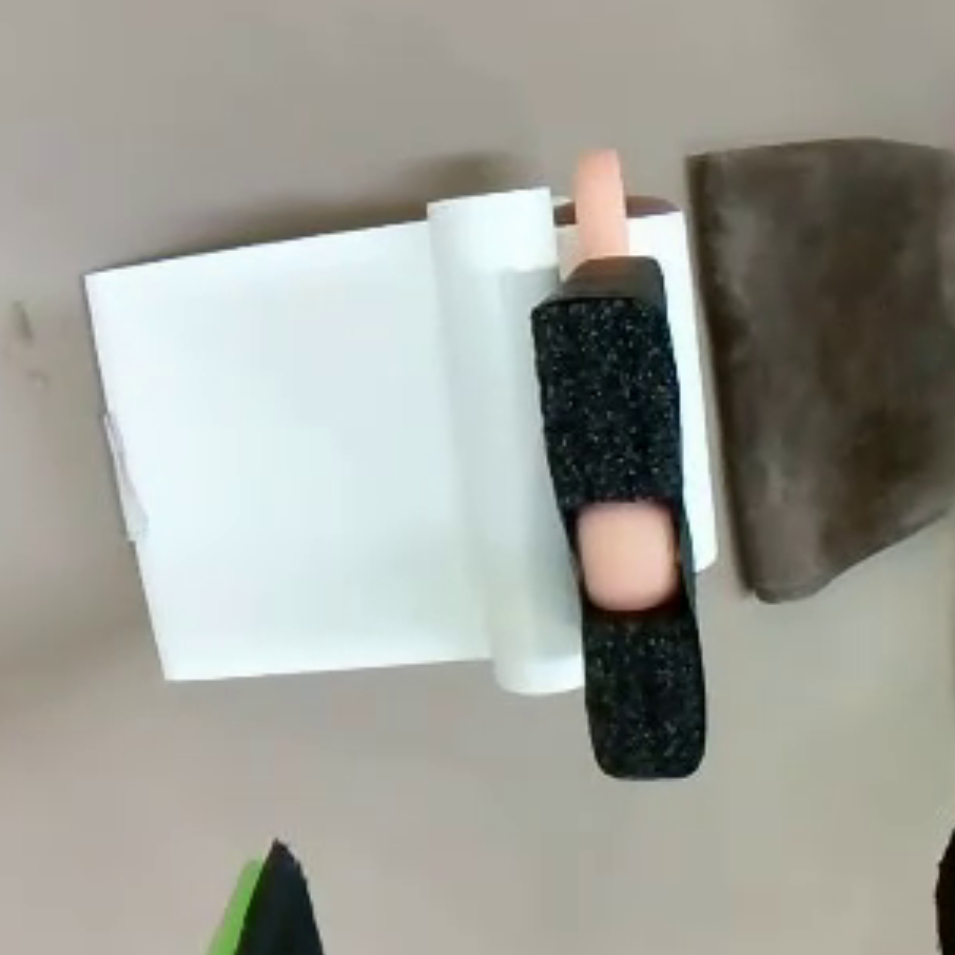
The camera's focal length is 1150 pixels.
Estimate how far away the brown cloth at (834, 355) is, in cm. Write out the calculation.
Physical size ~ 16.7 cm
Edge pixels: (824, 144), (846, 567)
Size in pixels = sqrt((846 - 824)**2 + (567 - 144)**2) = 424 px
Depth = focal length * physical size / size in pixels = 1150 * 16.7 / 424 = 45.3 cm
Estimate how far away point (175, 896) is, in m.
0.28
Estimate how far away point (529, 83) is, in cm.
33.6
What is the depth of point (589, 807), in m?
0.38
